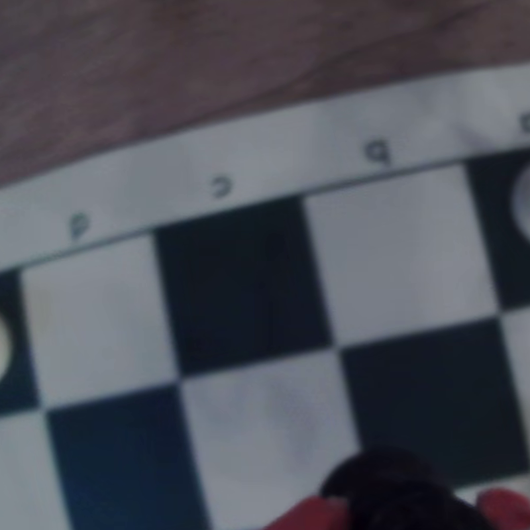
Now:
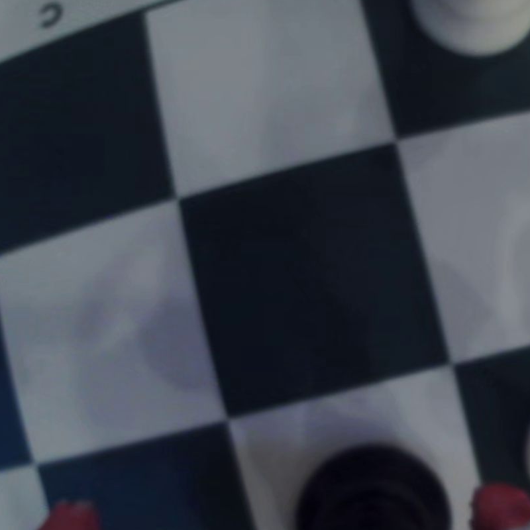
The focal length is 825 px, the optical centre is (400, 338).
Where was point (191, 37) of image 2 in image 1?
[344, 222]
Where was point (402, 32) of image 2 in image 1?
[505, 228]
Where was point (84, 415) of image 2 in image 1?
[259, 504]
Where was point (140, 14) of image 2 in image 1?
[301, 198]
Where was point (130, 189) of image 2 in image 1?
[295, 336]
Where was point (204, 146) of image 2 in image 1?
[356, 309]
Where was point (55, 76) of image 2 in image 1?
[232, 239]
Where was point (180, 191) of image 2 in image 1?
[339, 342]
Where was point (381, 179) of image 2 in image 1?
[488, 344]
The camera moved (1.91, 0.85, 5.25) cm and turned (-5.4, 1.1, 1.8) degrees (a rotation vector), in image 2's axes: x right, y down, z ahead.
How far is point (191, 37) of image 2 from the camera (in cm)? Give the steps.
In image 1: (344, 222)
Lens distortion: too large to triangulate
Depth by eye ≈ 12.9 cm
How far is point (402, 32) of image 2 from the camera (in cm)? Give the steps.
In image 1: (505, 228)
Lens distortion: too large to triangulate
Depth by eye ≈ 13.0 cm
